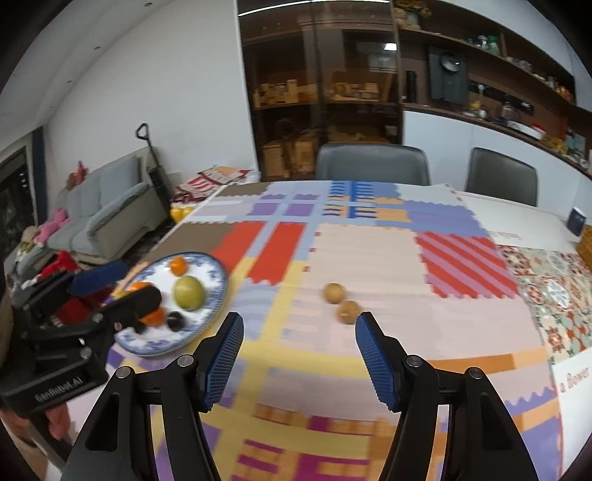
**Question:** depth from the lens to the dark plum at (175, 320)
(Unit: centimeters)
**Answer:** ~25.2 cm

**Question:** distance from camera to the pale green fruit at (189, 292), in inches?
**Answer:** ~10.9 in

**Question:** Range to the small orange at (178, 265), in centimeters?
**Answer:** ~34.8 cm

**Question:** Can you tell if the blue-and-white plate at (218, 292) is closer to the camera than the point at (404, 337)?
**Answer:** no

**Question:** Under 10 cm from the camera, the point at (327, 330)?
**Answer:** no

